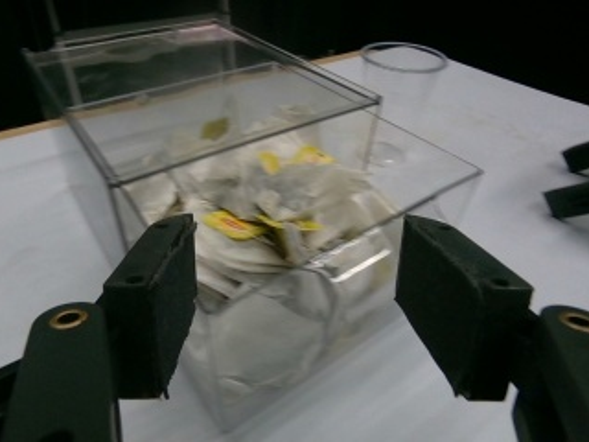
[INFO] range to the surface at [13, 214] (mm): 293
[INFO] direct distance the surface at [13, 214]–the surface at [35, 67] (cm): 12.1
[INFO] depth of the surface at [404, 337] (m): 0.242
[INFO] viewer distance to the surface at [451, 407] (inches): 8.4
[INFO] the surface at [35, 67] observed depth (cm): 23.9
